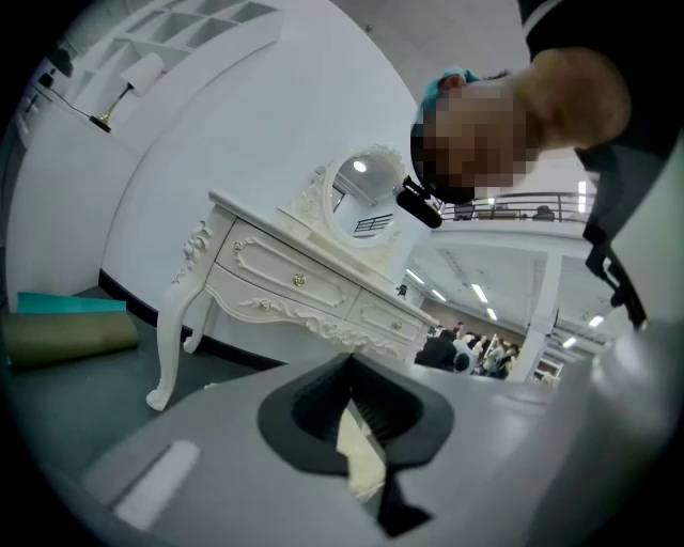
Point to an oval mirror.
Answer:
[358, 198]

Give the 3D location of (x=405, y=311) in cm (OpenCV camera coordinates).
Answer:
(22.8, 13.8, 57.0)

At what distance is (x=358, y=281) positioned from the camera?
47.1cm

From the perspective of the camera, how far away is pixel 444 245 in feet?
9.647

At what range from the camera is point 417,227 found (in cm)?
107.1

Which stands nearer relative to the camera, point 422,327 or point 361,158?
point 422,327

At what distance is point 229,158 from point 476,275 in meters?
4.850

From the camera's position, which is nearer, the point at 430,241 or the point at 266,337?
the point at 266,337

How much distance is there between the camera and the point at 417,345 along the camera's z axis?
669 mm

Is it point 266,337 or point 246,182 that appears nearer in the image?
point 246,182

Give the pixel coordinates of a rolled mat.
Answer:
[64,337]

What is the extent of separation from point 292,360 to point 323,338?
1.871ft

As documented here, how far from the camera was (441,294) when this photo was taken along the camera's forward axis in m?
5.336

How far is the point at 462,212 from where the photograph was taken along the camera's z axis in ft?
9.583

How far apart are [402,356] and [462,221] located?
3.068m

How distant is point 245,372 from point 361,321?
0.713 metres

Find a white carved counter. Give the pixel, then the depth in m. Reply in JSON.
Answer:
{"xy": [289, 283], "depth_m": 0.384}

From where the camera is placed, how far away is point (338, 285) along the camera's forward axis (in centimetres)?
45.9

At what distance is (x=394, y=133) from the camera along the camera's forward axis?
84.5 cm

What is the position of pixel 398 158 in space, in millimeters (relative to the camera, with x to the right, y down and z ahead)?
(334, -723, 849)
